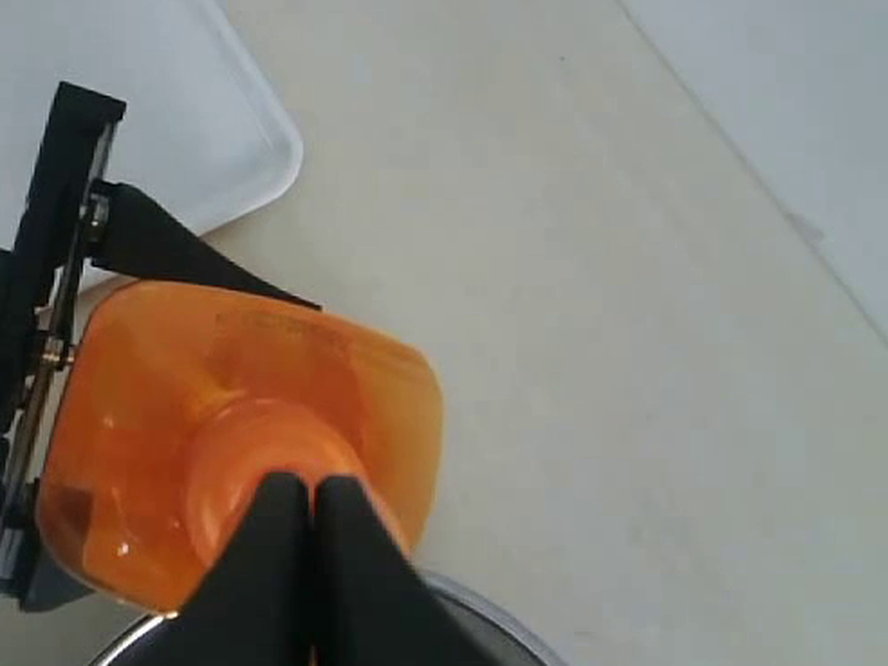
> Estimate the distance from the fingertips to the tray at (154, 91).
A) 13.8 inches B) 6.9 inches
A) 13.8 inches
